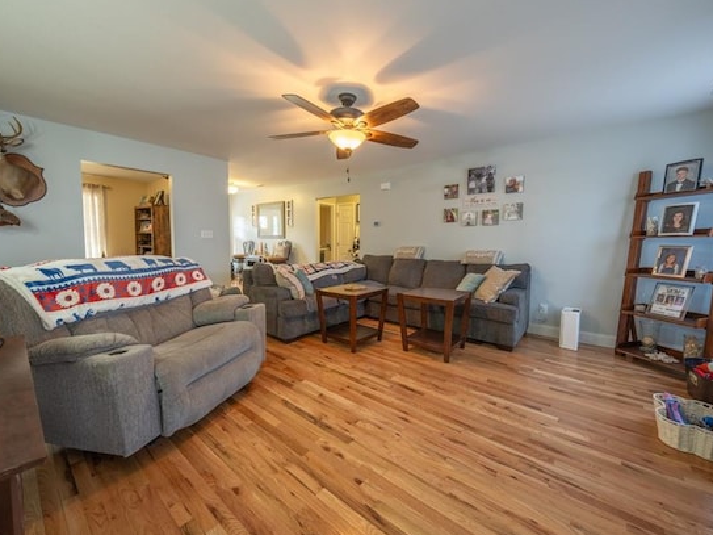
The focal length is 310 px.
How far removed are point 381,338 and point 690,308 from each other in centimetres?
301

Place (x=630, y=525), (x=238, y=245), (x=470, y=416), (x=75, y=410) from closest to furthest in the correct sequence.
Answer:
(x=630, y=525) < (x=75, y=410) < (x=470, y=416) < (x=238, y=245)

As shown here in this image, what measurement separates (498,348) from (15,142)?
5153 millimetres

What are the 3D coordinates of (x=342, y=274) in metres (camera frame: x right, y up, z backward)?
(-0.21, -0.09, -4.47)

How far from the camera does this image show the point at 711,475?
1.57 m

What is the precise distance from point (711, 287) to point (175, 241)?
5863mm

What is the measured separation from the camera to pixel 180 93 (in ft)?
7.99

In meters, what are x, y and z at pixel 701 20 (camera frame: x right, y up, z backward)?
(1.81, 1.29, -1.58)

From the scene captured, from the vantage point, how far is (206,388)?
1.94 m

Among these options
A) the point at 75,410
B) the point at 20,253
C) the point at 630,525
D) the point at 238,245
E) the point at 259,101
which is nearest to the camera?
the point at 630,525

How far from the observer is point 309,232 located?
6633 millimetres

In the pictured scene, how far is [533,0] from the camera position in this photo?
4.75 ft

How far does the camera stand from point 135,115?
2889 mm

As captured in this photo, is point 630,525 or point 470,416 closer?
point 630,525

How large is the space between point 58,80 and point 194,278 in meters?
1.71

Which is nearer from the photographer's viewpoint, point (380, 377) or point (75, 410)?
point (75, 410)

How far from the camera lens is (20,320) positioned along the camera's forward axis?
1.72 metres

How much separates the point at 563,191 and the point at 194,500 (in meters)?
4.24

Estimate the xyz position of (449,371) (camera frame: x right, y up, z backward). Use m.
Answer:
(0.84, -0.93, -2.76)

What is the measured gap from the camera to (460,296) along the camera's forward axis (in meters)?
3.05

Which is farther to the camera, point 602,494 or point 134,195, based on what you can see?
point 134,195

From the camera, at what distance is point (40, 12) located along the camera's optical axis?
62.0 inches

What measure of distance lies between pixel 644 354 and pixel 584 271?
0.97m
